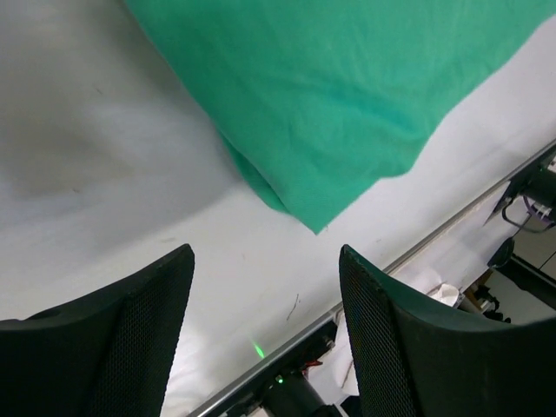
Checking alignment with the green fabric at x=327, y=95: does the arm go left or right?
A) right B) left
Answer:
A)
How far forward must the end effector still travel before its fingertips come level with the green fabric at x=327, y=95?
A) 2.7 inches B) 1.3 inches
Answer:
A)
